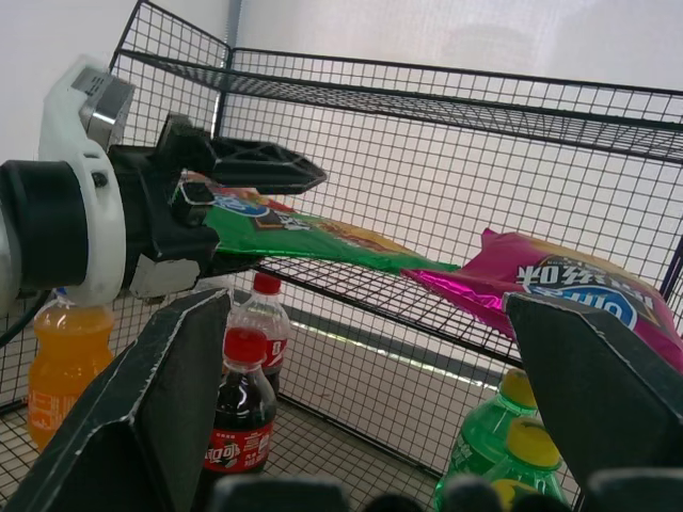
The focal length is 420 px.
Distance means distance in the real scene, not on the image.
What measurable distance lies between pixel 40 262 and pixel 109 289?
2.5 centimetres

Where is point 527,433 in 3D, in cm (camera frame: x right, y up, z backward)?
(10.6, -9.7, -23.3)

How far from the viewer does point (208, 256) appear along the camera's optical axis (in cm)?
18.6

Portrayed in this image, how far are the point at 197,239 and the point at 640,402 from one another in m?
0.157

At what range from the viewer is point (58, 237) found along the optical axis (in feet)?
0.478

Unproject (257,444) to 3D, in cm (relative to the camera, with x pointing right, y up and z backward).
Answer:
(-5.6, -13.2, -29.9)

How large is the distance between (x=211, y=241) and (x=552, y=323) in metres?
0.140

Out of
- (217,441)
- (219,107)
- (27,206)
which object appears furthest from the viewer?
(219,107)

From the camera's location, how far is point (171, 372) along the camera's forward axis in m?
0.068

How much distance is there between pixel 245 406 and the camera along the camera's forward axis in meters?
0.291

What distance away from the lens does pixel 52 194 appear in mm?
144

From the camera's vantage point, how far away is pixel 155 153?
180 millimetres

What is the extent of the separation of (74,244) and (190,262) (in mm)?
44

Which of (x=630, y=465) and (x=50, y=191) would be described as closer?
(x=630, y=465)

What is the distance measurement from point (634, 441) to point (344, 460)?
39.0cm

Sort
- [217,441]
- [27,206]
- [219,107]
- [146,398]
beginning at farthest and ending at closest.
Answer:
[219,107] > [217,441] > [27,206] > [146,398]

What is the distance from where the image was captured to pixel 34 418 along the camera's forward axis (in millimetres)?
310

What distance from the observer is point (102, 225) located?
0.494 feet

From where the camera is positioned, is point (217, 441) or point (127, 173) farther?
point (217, 441)

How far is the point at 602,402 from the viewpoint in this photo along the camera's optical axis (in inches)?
2.78

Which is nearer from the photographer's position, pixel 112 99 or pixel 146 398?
pixel 146 398

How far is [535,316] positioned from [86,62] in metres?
0.211

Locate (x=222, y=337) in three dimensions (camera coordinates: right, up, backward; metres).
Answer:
(-0.026, -0.018, -0.097)
